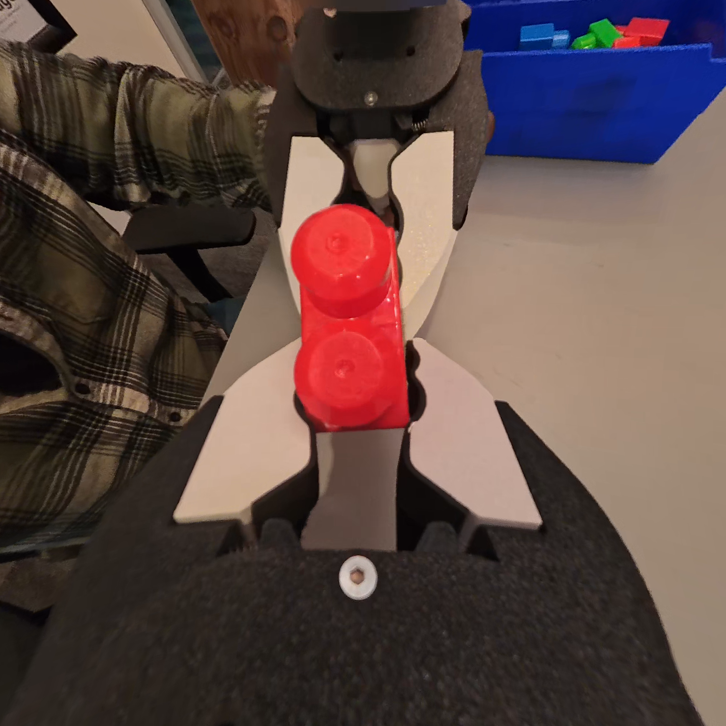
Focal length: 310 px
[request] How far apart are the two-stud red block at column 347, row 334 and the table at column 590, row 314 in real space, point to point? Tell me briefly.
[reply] About 29.8 centimetres.
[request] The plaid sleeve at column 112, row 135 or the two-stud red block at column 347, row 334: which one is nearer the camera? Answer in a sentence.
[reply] The closer one is the two-stud red block.
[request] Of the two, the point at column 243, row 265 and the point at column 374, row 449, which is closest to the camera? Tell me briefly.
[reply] the point at column 374, row 449
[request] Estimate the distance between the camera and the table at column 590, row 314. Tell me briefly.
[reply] Close to 28.2 centimetres.
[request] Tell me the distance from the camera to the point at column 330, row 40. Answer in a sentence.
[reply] The camera is 13.3 centimetres from the point at column 330, row 40.
